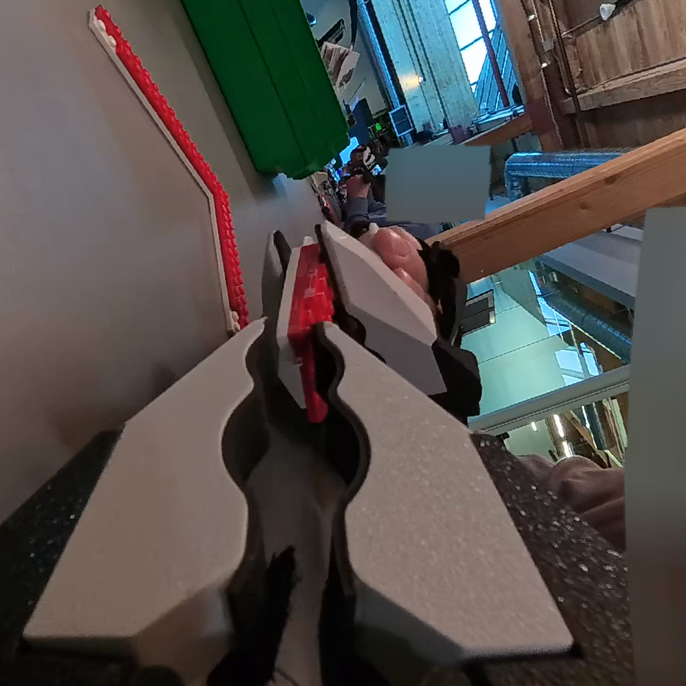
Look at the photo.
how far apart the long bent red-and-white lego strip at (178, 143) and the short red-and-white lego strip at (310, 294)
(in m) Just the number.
0.212
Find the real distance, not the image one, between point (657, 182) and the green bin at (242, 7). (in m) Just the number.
1.808
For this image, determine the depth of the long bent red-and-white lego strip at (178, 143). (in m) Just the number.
0.320
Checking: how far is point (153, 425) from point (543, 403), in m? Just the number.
3.587
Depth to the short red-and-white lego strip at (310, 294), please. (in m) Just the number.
0.155
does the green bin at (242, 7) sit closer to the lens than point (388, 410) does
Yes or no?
No.
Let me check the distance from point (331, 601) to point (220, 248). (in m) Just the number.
0.210
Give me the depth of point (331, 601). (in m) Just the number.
0.287
